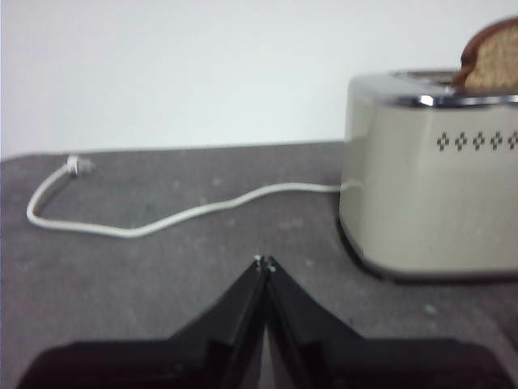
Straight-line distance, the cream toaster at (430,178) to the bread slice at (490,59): 10 centimetres.
